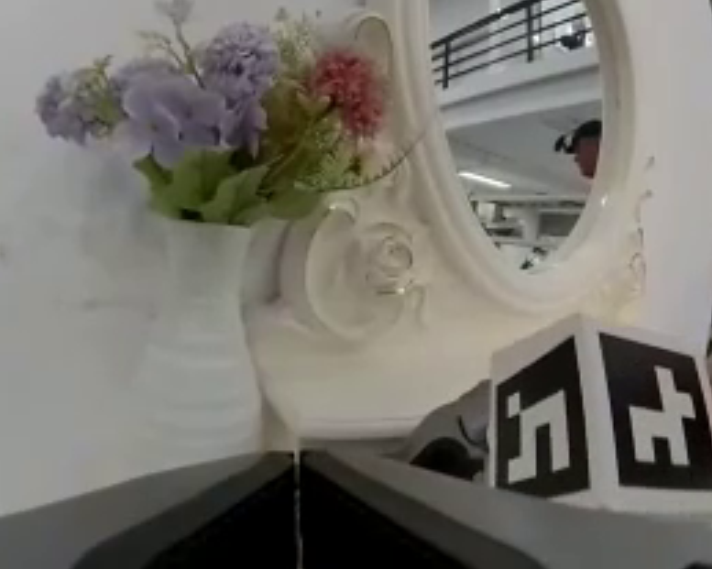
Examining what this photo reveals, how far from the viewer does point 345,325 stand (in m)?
0.39

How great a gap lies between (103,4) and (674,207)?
3.435 feet

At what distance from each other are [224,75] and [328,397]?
0.23 m

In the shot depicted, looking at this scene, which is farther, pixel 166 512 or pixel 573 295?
pixel 573 295

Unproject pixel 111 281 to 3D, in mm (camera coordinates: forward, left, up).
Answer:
(315, 207, -1)

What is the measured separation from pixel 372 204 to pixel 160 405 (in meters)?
0.26

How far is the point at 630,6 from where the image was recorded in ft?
1.95

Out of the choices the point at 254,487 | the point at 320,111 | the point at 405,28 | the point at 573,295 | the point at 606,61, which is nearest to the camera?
the point at 254,487

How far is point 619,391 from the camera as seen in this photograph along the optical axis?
0.408ft

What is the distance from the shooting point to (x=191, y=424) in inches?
9.42

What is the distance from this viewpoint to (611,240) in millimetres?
610

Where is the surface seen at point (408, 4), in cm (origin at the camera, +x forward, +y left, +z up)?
(36.2, -5.9, 27.8)

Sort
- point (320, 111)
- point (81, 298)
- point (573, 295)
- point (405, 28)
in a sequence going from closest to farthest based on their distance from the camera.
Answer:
point (320, 111) < point (81, 298) < point (405, 28) < point (573, 295)

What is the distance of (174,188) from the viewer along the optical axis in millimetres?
205

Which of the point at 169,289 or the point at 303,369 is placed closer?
the point at 169,289

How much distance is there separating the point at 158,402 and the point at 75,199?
0.19 meters

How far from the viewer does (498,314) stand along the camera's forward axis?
504 mm

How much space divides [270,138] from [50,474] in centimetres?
35.6

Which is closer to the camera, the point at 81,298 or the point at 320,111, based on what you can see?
the point at 320,111

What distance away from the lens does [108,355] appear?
0.32 m

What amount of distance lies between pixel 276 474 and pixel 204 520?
29mm

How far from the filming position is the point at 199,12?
31.1 centimetres

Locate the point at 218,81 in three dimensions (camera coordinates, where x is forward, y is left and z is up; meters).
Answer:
(0.182, 0.067, 0.101)
